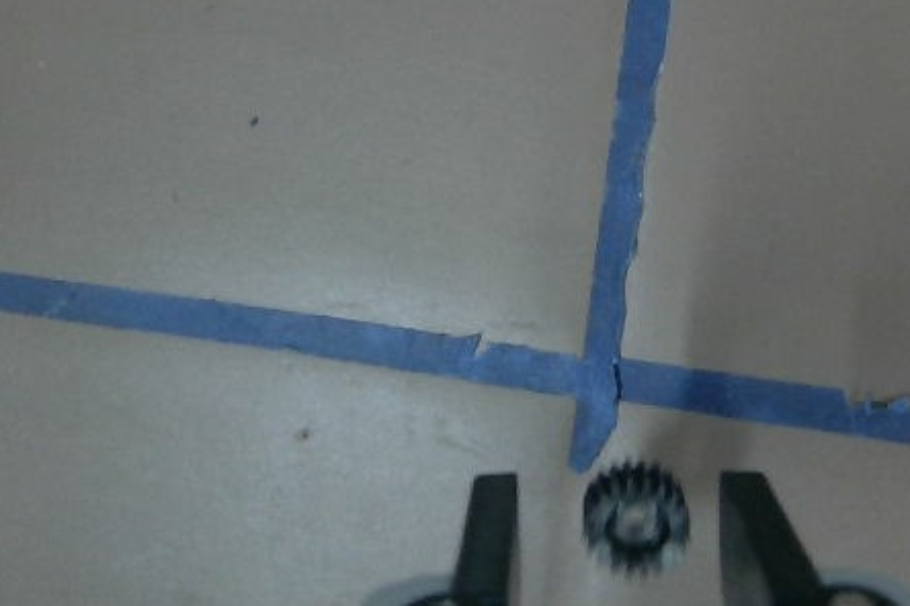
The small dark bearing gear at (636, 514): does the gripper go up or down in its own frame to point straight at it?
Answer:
Down
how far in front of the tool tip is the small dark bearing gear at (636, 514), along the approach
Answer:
About 0.050 m
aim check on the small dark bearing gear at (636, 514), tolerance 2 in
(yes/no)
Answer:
Yes
